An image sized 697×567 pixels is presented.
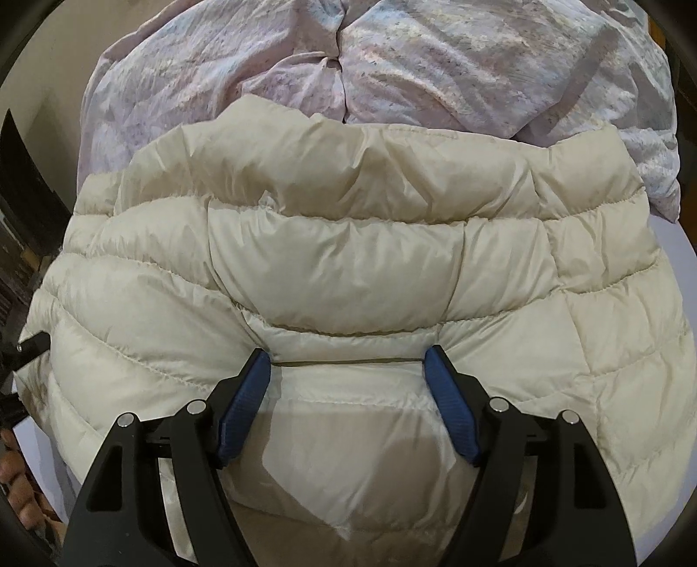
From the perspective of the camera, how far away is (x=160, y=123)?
249mm

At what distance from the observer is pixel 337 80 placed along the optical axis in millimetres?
246

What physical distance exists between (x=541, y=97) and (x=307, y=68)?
10.32 inches

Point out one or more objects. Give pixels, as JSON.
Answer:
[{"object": "jacket", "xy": [349, 262]}]

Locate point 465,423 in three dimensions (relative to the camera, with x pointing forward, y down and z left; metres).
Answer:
(0.072, 0.045, -0.038)

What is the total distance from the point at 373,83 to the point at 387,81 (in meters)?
0.015

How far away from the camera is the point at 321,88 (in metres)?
0.239

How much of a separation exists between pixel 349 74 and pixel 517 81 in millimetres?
183

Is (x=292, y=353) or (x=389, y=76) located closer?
(x=292, y=353)

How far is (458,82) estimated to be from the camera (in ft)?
0.649

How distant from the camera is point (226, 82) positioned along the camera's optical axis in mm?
217

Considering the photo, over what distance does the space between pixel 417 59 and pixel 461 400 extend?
0.284m

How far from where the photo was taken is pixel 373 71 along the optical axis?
8.14 inches

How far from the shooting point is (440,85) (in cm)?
20.3

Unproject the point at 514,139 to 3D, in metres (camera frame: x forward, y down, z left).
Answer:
(0.246, -0.174, -0.202)

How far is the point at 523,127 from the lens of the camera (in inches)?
8.62

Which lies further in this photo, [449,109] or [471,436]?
[449,109]

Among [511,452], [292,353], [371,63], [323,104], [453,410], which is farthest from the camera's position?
[323,104]
